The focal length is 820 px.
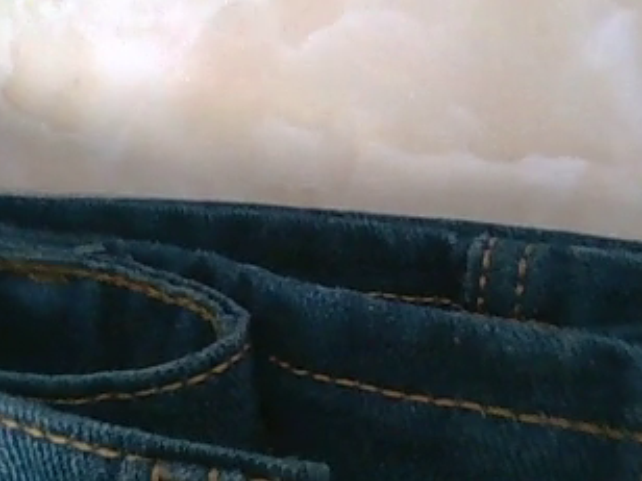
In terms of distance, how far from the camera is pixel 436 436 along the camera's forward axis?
0.101m

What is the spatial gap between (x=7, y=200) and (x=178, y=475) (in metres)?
0.084

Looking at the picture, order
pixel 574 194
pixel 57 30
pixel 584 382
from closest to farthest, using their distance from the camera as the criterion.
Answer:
1. pixel 584 382
2. pixel 574 194
3. pixel 57 30

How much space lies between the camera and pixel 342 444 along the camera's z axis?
107mm

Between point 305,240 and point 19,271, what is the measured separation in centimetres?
4.7

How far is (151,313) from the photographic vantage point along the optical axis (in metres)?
0.127

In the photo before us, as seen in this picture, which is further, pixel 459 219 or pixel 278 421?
pixel 459 219

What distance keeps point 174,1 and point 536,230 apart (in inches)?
3.15

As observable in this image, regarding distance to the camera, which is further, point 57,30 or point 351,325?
point 57,30

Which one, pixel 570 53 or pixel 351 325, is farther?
pixel 570 53

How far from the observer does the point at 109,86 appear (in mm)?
160

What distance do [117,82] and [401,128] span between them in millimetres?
56

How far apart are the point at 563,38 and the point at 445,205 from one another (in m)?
0.034

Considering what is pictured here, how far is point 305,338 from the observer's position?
111 mm

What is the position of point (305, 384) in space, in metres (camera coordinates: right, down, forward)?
(-0.002, 0.019, 0.110)

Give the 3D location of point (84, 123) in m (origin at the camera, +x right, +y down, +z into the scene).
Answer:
(-0.045, -0.022, 0.161)

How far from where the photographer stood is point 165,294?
12.5 centimetres

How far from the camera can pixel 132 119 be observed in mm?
158

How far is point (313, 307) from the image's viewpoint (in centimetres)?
11.1

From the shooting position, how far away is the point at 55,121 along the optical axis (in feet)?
0.534

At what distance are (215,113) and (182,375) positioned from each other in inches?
2.43

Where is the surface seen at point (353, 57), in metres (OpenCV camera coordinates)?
(0.006, -0.032, 0.147)

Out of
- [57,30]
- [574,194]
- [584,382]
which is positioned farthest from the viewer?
[57,30]
